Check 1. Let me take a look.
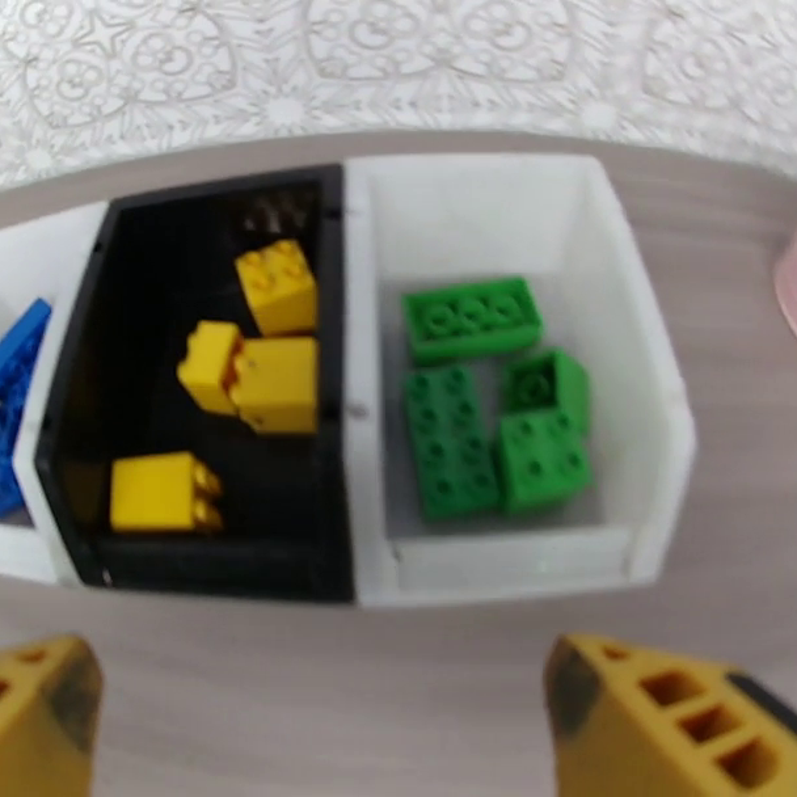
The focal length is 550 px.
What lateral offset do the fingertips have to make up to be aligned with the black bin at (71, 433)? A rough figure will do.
4 inches to the left

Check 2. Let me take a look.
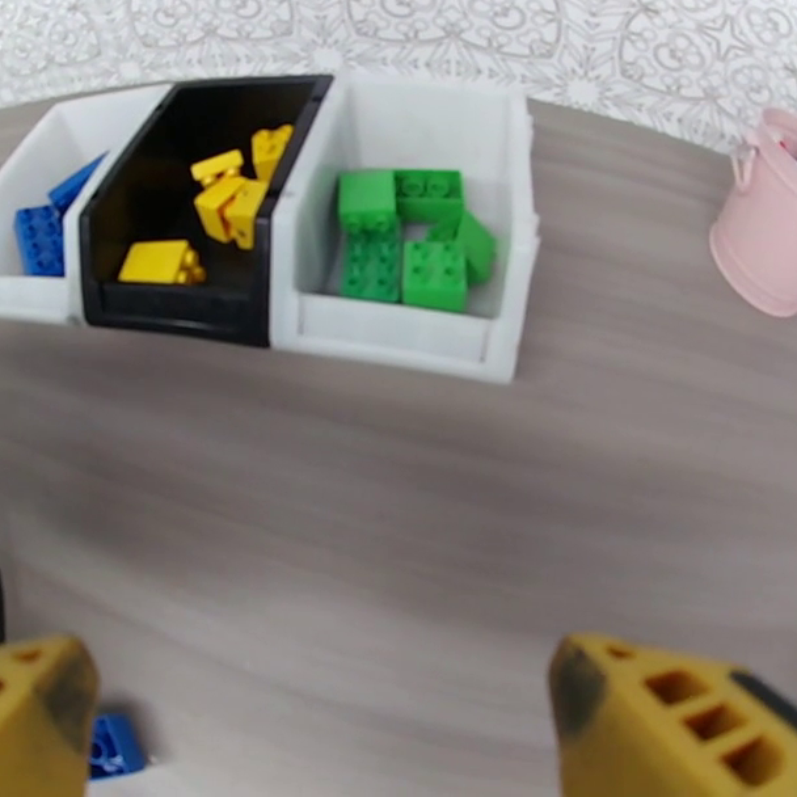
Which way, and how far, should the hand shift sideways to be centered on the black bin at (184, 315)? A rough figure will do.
3 inches to the left

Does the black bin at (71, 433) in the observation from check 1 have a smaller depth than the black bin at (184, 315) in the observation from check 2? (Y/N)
Y

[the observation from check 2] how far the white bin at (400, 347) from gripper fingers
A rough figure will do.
Around 7 inches

